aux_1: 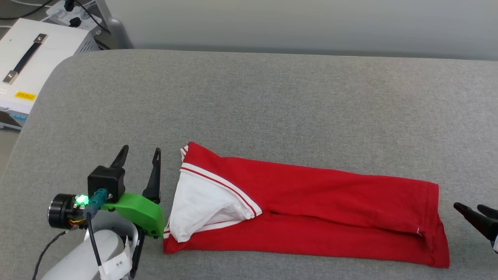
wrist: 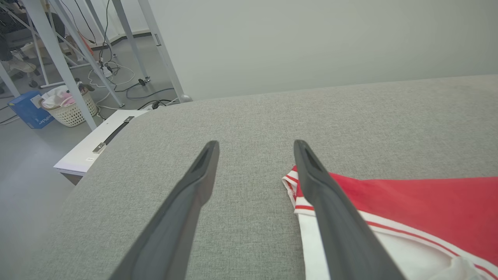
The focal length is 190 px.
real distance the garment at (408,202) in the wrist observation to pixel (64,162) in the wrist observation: 92.3 cm
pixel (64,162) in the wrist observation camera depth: 63.6 cm
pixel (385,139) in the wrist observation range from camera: 26.3 cm
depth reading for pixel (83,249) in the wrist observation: 21.3 cm
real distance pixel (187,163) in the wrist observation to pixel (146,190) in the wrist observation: 6.5 cm
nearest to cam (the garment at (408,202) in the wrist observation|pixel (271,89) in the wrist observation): The garment at (408,202) in the wrist observation
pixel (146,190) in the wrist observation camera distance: 26.0 cm
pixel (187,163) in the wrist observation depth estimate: 28.3 cm
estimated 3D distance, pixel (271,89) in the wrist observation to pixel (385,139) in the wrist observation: 44.1 cm
